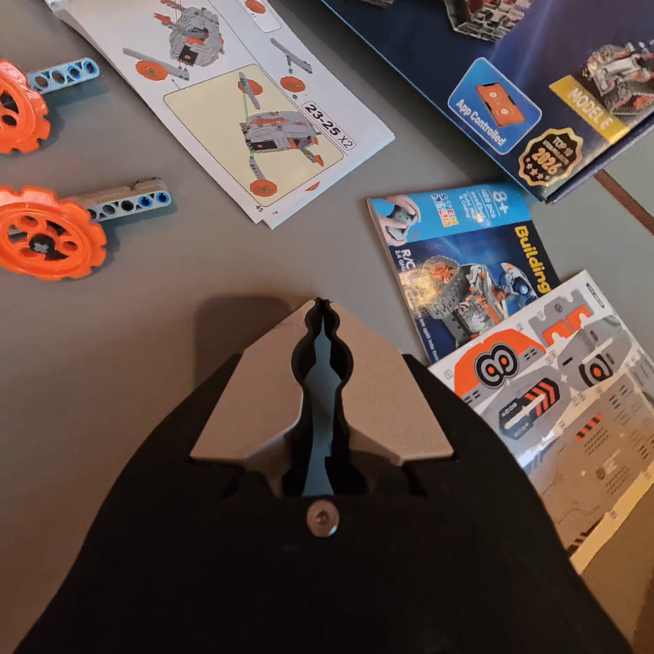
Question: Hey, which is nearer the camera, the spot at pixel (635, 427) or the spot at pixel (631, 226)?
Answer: The spot at pixel (635, 427) and the spot at pixel (631, 226) differ in depth, and the closer of them is the spot at pixel (635, 427).

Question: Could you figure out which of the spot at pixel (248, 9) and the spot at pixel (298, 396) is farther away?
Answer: Between the spot at pixel (248, 9) and the spot at pixel (298, 396), the object deeper in the scene is the spot at pixel (248, 9).

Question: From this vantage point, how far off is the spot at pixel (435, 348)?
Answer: The distance between the camera and the spot at pixel (435, 348) comes out to 161 millimeters.

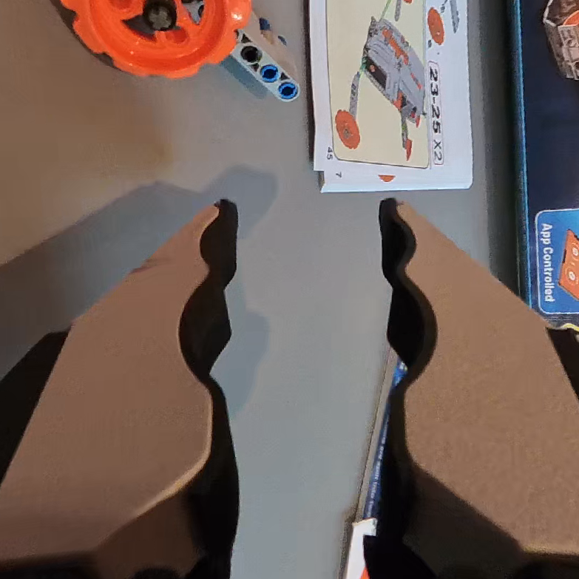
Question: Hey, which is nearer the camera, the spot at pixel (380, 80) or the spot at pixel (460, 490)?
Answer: The spot at pixel (380, 80) and the spot at pixel (460, 490) differ in depth, and the closer of them is the spot at pixel (460, 490).

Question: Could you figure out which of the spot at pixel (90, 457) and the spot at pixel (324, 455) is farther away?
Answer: Between the spot at pixel (90, 457) and the spot at pixel (324, 455), the object deeper in the scene is the spot at pixel (324, 455).

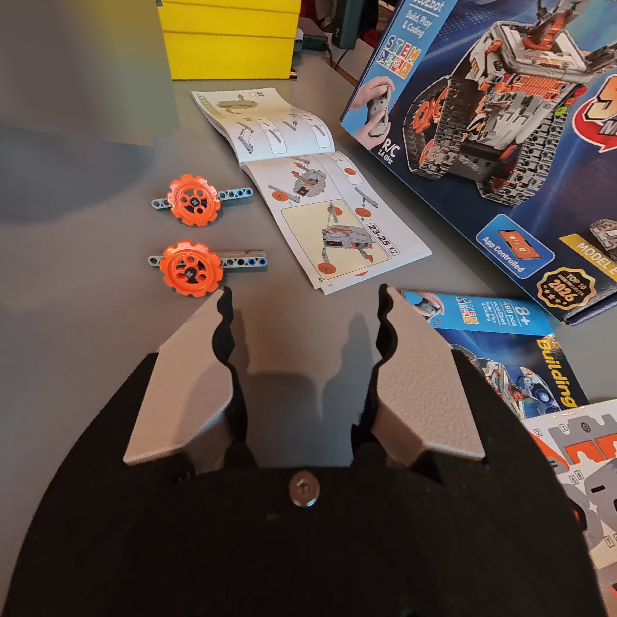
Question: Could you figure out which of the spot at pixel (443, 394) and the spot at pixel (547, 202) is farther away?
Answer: Between the spot at pixel (443, 394) and the spot at pixel (547, 202), the object deeper in the scene is the spot at pixel (547, 202).

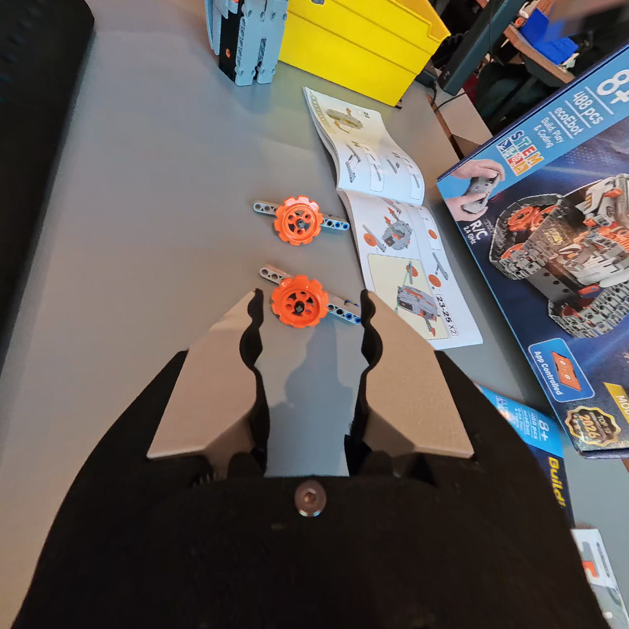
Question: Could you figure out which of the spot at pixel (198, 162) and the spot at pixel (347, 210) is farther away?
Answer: Between the spot at pixel (198, 162) and the spot at pixel (347, 210), the object deeper in the scene is the spot at pixel (347, 210).

